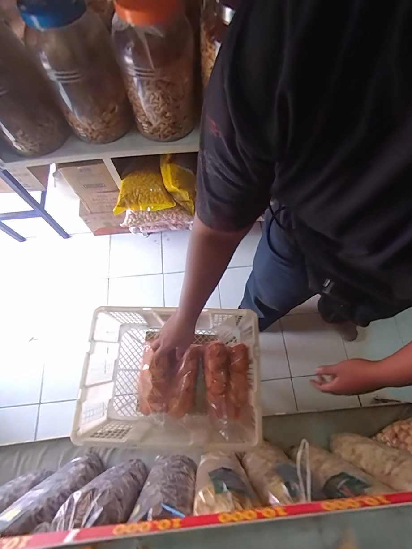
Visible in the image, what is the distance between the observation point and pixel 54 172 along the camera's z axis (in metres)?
1.208

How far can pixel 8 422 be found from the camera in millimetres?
1210

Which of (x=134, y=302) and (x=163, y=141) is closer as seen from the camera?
(x=163, y=141)

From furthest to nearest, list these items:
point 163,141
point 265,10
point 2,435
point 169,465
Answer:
point 2,435 > point 163,141 > point 169,465 > point 265,10

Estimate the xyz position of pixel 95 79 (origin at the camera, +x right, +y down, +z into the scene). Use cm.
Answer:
(-37.1, -65.5, 86.0)

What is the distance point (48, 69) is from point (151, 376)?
961 millimetres

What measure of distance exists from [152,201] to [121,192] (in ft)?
0.426

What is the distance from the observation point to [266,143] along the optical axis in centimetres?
22.7

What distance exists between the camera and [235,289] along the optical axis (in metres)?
1.239

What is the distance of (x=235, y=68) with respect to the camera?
21.0 centimetres

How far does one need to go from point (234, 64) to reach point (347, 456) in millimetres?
1058

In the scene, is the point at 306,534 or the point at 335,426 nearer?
the point at 306,534

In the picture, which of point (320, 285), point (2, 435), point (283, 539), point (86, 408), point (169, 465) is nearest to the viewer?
point (283, 539)

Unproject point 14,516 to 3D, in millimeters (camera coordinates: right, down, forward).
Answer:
(-422, 533, 563)

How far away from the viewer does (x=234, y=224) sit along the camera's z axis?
38.7 centimetres

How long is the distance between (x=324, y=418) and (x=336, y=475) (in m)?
0.336

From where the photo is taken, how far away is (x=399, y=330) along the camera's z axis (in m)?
1.181

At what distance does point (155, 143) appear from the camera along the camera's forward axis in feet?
3.059

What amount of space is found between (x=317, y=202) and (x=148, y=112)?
789 mm

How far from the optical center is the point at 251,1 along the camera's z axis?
19.4 centimetres

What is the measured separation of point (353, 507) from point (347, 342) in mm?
1053

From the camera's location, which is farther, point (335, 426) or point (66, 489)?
point (335, 426)

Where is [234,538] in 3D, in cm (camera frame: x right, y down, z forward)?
(3.9, 35.6, 34.5)
